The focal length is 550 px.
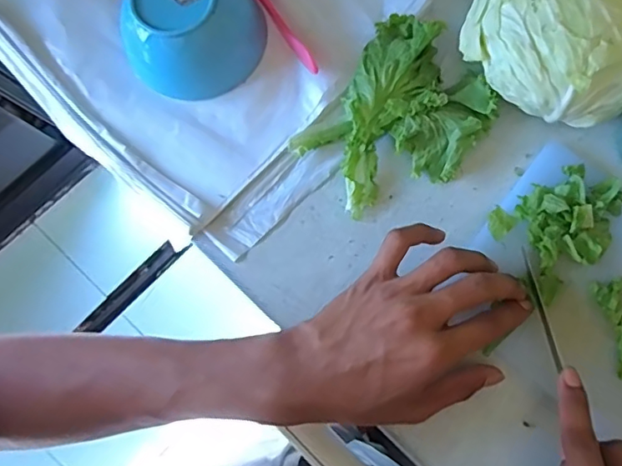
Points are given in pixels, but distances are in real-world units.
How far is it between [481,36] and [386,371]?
0.747 feet

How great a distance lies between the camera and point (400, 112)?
14.49 inches

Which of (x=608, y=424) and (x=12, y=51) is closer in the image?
(x=608, y=424)

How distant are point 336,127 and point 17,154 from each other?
59.01 inches

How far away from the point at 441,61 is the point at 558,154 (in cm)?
11.3

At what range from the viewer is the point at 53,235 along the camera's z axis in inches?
59.94

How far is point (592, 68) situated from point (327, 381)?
0.247 m

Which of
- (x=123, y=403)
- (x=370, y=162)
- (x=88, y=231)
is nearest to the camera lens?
(x=123, y=403)

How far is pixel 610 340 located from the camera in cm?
33.7

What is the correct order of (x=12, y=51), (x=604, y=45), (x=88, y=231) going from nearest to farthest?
(x=604, y=45)
(x=12, y=51)
(x=88, y=231)

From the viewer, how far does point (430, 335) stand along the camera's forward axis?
0.308 metres

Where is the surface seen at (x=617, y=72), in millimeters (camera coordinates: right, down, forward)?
(194, -102, 315)

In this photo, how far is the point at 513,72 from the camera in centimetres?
33.6

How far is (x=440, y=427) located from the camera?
0.365 metres

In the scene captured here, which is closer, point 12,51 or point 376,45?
point 376,45

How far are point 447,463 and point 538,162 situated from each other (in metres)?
0.213

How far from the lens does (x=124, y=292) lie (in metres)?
1.463

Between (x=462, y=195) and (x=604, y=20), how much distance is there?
14.7cm

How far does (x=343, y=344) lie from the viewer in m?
0.323

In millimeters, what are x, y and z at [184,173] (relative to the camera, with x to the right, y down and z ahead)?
(-85, -43, 408)

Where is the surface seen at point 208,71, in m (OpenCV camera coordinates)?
(-0.073, -0.120, 0.416)

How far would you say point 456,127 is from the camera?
36.6cm
